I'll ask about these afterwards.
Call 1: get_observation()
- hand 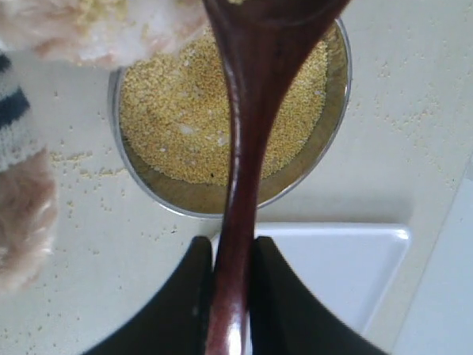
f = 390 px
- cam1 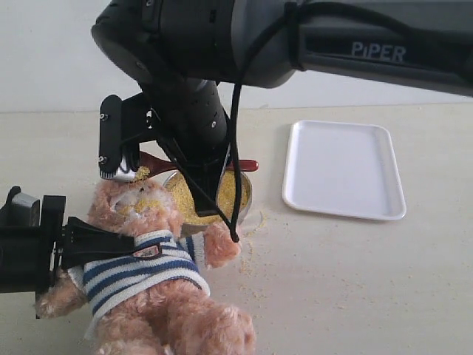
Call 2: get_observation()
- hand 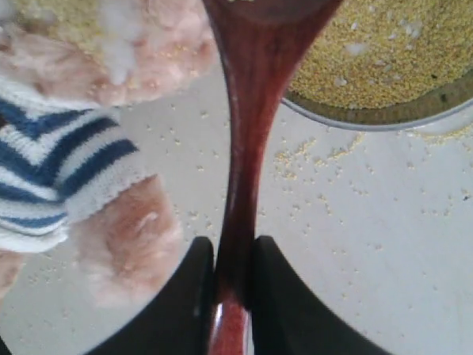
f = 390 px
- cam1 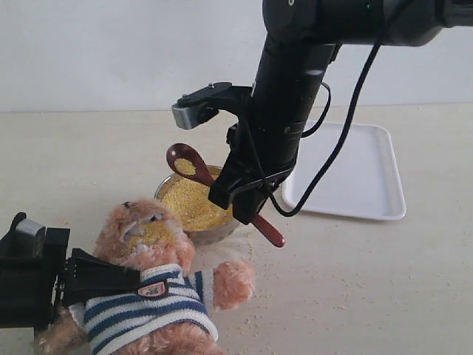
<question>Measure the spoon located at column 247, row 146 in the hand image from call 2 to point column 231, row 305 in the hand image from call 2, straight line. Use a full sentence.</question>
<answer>distance from the spoon located at column 247, row 146 in the hand image from call 2 to point column 231, row 305 in the hand image from call 2 is roughly 4.3 centimetres</answer>
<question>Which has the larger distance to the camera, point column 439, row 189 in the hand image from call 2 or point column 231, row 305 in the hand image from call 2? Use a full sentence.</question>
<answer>For point column 439, row 189 in the hand image from call 2 versus point column 231, row 305 in the hand image from call 2, the deeper object is point column 439, row 189 in the hand image from call 2.</answer>
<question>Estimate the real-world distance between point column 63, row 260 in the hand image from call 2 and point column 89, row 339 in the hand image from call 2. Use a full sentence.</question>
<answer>The Euclidean distance from point column 63, row 260 in the hand image from call 2 to point column 89, row 339 in the hand image from call 2 measures 6.3 centimetres.</answer>
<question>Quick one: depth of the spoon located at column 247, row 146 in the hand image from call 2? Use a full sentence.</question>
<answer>The spoon located at column 247, row 146 in the hand image from call 2 is at a depth of 9.9 centimetres.</answer>
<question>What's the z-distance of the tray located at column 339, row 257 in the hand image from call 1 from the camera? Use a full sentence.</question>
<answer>The range from the camera to the tray located at column 339, row 257 in the hand image from call 1 is 42.4 centimetres.</answer>
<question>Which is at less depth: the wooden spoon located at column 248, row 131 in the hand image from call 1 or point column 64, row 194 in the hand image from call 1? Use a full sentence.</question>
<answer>Comparing the wooden spoon located at column 248, row 131 in the hand image from call 1 with point column 64, row 194 in the hand image from call 1, the nearer to the camera is the wooden spoon located at column 248, row 131 in the hand image from call 1.</answer>
